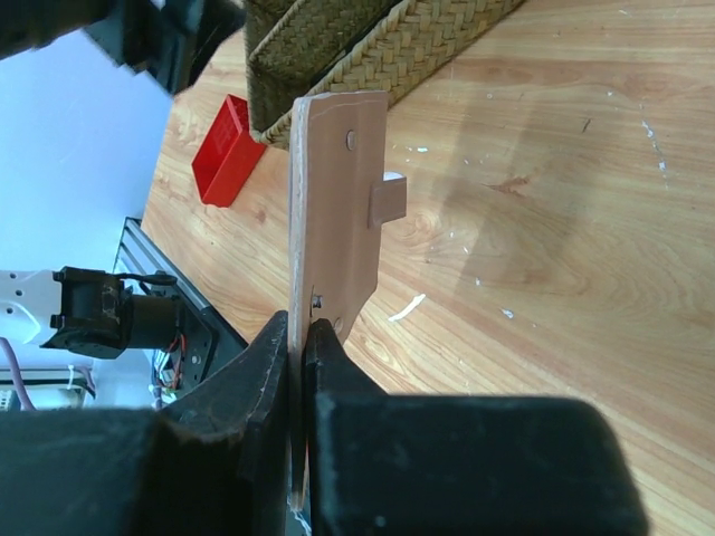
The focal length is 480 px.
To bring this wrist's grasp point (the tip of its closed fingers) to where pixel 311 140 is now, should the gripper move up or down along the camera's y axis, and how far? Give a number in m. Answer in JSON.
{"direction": "up", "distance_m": 0.047}

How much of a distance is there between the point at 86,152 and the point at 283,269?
0.479m

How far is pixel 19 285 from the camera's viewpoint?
0.421 metres

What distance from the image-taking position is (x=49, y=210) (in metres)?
0.702

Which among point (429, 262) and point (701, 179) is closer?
point (701, 179)

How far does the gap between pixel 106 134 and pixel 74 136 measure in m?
0.046

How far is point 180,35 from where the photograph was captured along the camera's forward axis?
9.69 inches

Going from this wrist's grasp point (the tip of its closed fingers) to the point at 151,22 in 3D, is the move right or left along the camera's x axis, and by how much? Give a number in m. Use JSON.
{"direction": "left", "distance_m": 0.095}

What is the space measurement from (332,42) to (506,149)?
7.49 inches

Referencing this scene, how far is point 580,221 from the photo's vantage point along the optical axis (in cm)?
24.3

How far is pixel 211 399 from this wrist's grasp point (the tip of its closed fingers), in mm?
69

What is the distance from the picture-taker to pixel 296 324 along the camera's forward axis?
11.4 centimetres

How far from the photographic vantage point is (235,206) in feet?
1.659

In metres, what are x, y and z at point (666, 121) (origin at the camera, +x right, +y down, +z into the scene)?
(0.137, -0.065, 0.222)

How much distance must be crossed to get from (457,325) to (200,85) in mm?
509

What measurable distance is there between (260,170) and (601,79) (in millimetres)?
320

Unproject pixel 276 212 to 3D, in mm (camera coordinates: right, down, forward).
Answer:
(-76, -52, 444)

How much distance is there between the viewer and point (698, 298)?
0.674 ft

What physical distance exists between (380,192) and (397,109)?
197 millimetres

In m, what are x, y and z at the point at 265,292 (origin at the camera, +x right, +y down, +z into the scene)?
(-0.087, 0.022, 0.443)

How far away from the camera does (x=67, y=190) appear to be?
70.6 centimetres

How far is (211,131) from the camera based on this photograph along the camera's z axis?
1.645 ft

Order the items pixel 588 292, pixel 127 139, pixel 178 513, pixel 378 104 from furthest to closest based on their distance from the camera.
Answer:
pixel 127 139
pixel 588 292
pixel 378 104
pixel 178 513

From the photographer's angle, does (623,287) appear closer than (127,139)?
Yes

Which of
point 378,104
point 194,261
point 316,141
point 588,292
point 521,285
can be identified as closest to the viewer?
point 316,141

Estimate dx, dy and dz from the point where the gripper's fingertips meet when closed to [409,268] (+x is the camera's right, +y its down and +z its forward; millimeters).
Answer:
(51, -17, 171)

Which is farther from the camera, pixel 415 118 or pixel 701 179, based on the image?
pixel 415 118
